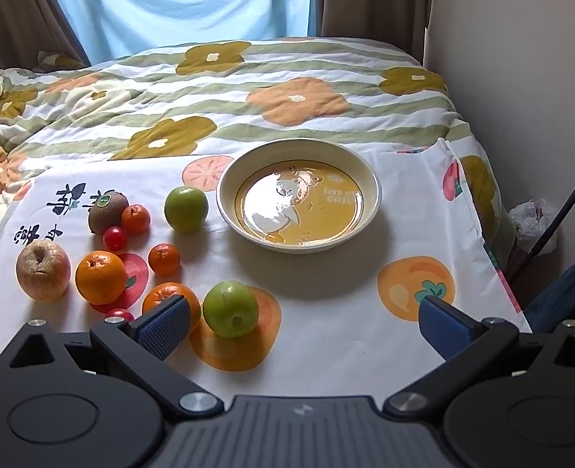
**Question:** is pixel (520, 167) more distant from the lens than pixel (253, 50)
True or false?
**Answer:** false

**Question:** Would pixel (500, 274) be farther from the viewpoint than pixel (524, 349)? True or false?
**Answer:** true

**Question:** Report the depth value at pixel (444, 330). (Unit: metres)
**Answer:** approximately 0.109 metres

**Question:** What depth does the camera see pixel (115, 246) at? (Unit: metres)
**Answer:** approximately 0.401 metres

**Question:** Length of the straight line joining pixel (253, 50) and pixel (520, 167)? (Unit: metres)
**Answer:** approximately 1.007 metres

